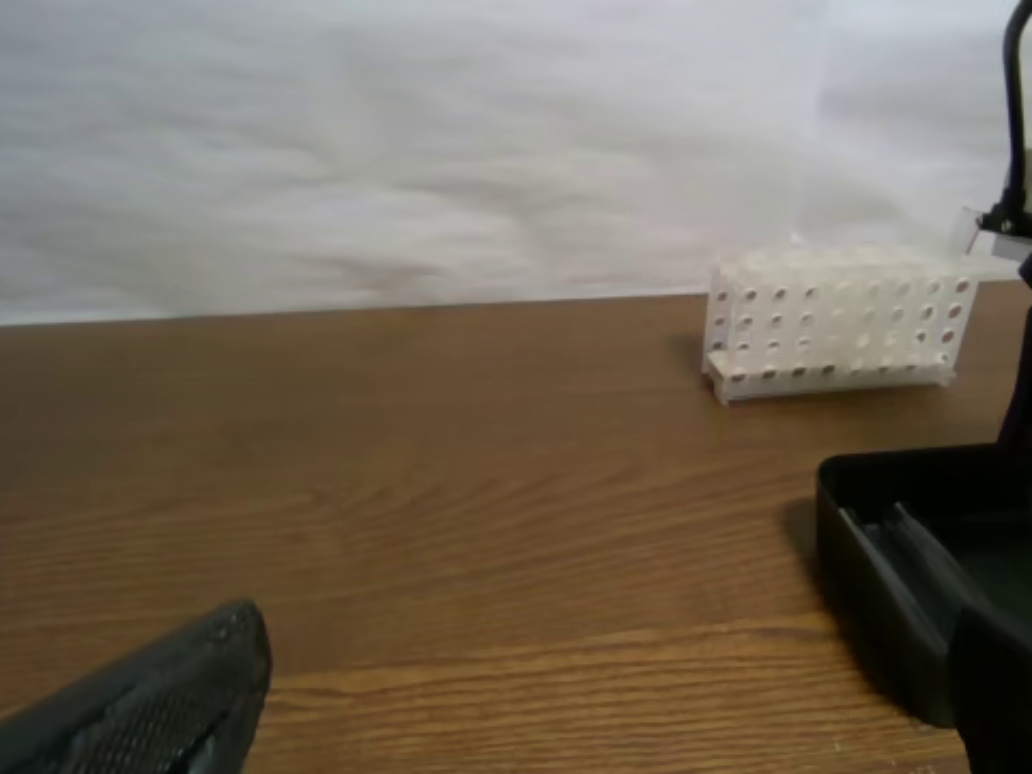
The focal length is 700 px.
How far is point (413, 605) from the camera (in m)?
0.321
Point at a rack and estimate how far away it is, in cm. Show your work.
Pixel: (843, 323)
Edge pixels: (707, 327), (972, 306)
Span in pixels = sqrt((972 - 707)^2 + (327 - 306)^2) = 266 px
Real span ≈ 19.1 cm
Distance = focal length * real span / span in pixels = 700 * 19.1 / 266 = 50.3 cm
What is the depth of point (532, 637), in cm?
30.8
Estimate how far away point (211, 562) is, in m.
0.341
